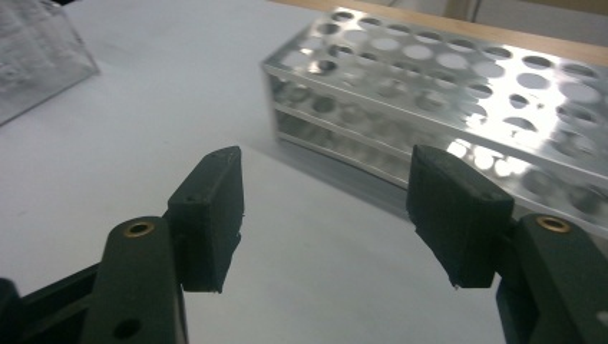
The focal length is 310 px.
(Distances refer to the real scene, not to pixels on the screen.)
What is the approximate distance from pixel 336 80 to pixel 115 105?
0.237 m

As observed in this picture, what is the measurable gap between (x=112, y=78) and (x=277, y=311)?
31.2 cm

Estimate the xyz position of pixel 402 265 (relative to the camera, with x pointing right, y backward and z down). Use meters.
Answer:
(0.061, -0.191, 0.058)

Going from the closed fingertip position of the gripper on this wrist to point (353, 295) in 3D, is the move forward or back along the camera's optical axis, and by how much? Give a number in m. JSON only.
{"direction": "forward", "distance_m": 0.068}

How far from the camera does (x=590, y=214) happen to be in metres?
0.151

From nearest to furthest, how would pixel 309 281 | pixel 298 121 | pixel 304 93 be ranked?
1. pixel 309 281
2. pixel 304 93
3. pixel 298 121

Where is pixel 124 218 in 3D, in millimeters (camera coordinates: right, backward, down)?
(-128, -221, 34)

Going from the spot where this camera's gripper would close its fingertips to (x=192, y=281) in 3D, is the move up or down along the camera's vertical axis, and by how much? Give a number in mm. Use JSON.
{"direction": "down", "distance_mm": 20}

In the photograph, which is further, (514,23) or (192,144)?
(514,23)

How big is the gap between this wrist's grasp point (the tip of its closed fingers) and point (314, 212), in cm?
10.8

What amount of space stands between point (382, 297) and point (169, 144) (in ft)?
0.681

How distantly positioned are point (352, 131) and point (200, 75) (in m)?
0.209

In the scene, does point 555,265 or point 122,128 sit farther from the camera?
point 122,128

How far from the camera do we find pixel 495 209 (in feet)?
0.234

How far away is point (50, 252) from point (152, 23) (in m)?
0.336

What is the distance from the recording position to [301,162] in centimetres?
24.9

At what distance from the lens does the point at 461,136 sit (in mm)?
162

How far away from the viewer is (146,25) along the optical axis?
0.420m

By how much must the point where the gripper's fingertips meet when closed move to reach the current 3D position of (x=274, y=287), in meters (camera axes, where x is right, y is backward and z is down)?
(-0.026, -0.073, 0.062)

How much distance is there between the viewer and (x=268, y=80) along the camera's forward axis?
21.6cm

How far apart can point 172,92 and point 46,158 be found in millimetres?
123

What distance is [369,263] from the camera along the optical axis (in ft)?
0.634

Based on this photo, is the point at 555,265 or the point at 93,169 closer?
the point at 555,265

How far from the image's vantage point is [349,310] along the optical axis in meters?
0.176

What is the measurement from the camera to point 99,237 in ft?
0.697

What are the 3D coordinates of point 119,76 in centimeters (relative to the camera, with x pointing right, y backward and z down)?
(-20.2, -34.0, -10.4)

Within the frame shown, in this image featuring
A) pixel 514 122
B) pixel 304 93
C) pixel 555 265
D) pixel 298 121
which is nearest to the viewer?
pixel 555 265
